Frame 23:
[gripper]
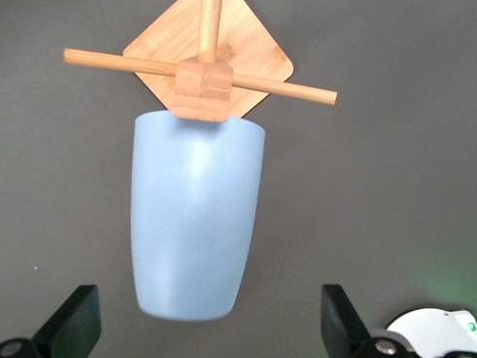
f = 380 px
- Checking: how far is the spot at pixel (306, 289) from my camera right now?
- Somewhere near 60.7 cm.
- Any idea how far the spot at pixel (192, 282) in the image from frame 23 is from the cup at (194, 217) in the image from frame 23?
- Estimated: 3.4 cm.
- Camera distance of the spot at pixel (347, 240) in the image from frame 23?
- Depth: 58.5 cm.
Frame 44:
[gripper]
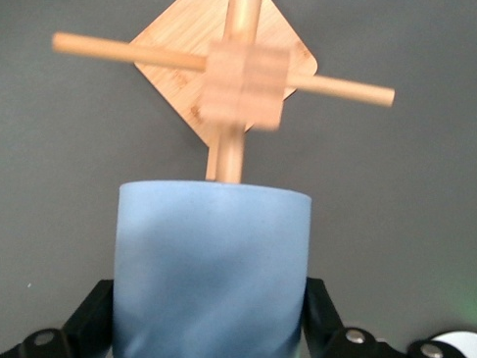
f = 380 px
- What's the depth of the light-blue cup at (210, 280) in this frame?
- Depth: 11.8 cm.
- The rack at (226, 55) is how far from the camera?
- About 11.0 cm from the camera.
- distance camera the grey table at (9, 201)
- Around 47.6 cm.
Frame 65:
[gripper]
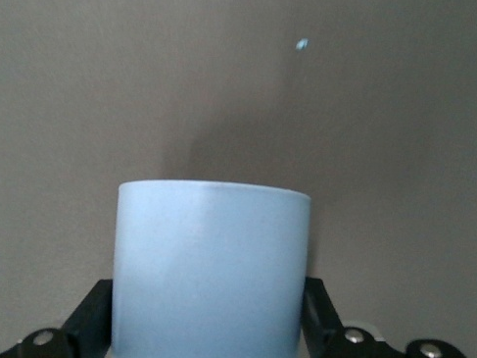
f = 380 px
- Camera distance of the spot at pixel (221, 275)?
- 12.1 cm, roughly.
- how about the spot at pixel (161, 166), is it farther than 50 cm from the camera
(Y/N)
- N
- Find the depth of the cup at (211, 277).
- The depth is 12.0 cm.
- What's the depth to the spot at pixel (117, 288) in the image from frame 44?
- It's about 13.2 cm away.
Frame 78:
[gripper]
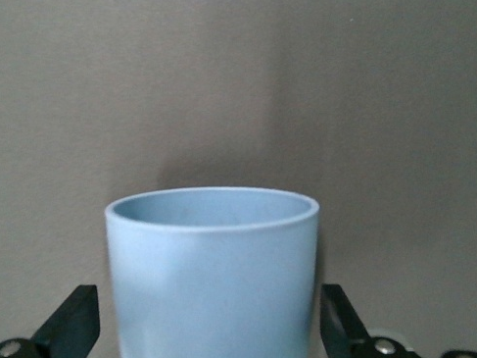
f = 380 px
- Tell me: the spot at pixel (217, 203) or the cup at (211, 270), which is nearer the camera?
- That's the cup at (211, 270).
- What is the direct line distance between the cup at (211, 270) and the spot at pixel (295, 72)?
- About 11.2 cm, straight-line.
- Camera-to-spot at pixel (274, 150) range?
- It's roughly 18.7 cm from the lens.
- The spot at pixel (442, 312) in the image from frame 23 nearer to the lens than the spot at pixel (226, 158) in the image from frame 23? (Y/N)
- N
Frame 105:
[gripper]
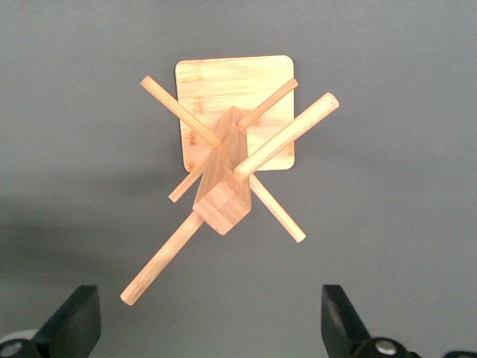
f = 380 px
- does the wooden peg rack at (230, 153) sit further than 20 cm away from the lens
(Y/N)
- Y
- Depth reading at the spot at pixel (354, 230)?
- 60.0 cm or so.
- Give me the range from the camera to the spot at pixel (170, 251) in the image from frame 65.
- The depth is 12.1 cm.
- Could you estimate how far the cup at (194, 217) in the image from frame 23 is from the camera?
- That's 19.5 cm.
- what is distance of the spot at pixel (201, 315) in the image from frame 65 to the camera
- It's about 12.0 cm away.
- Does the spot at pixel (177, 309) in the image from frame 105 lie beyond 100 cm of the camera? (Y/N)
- N
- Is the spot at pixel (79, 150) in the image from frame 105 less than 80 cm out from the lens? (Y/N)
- Y
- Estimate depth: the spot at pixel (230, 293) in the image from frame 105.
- 63.2 cm from the camera.
